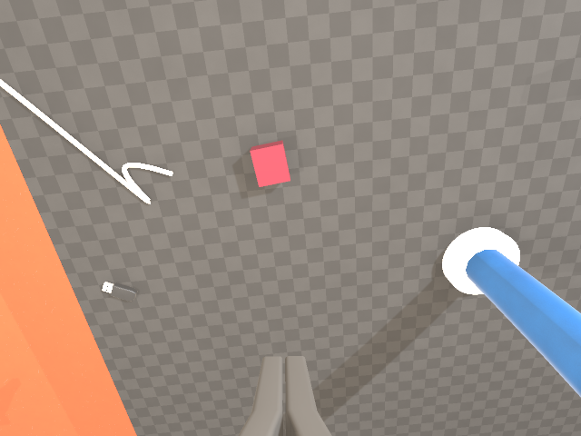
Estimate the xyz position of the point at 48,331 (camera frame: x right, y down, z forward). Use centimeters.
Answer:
(-102.2, 47.7, 132.7)

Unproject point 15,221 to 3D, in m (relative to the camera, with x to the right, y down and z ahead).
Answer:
(-0.992, 0.011, 1.135)

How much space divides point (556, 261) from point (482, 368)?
0.651 ft

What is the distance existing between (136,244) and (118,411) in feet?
5.204

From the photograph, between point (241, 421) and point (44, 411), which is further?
point (44, 411)

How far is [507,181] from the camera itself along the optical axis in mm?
374

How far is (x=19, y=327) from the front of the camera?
4.313 feet

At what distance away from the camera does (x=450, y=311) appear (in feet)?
1.462

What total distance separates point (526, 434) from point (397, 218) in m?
0.507

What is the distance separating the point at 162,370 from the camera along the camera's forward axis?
0.469 metres

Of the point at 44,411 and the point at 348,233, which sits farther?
the point at 44,411

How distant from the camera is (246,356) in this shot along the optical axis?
0.465 metres

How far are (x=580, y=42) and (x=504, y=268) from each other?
24.3cm

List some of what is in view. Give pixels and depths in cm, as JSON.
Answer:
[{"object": "plug", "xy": [120, 291], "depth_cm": 40.4}, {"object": "block", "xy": [270, 163], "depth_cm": 33.1}]

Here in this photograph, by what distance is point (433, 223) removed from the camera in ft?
1.287

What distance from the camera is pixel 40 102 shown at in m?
0.323

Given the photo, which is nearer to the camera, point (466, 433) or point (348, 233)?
point (348, 233)

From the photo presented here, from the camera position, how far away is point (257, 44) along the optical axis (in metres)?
0.310
